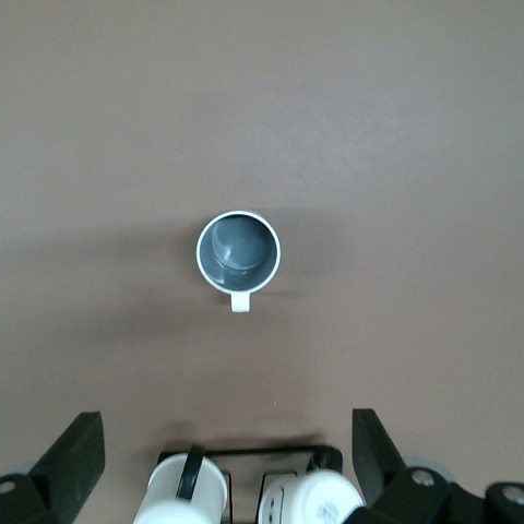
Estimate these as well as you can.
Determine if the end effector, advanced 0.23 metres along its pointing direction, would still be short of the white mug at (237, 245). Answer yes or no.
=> yes
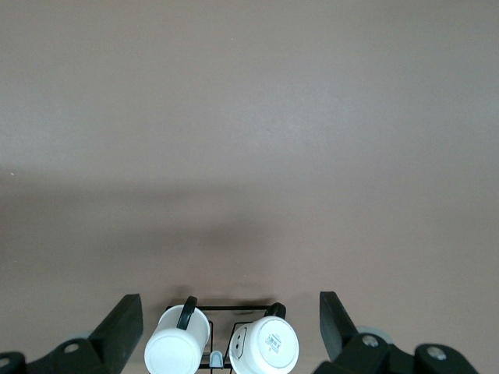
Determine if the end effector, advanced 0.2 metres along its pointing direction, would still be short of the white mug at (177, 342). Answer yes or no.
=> yes
